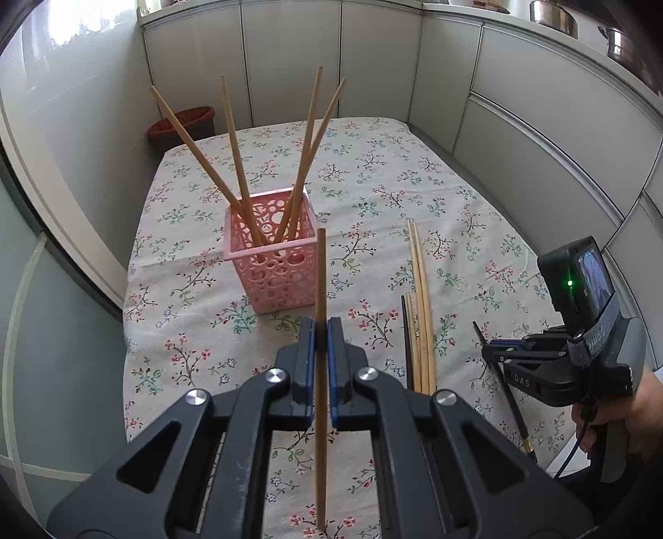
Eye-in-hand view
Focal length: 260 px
How far back from the lens is point (246, 339)? No need to be exact. Reply in plain English.
About 10 in.
How far into the scene is point (249, 154), counting from the camera? No need to be exact. Reply in plain English.
Roughly 18 in from the viewpoint.
Give the depth of point (354, 200) relative to the camera. No need to be exact. Reply in plain English.
Approximately 15 in.
What's the range from the camera to point (404, 246)? No need to be exact. Reply in plain English.
Approximately 13 in.
Who is nearer to the camera, point (169, 293) or point (108, 244)? Reply in plain English.
point (169, 293)
please estimate depth for point (331, 85)
No need to be exact. Reply in plain English.
Approximately 37 in.
Could you tell me how far apart point (249, 154) and point (354, 200) really are? No need to be exact. Reply in plain English.
9 in or so.
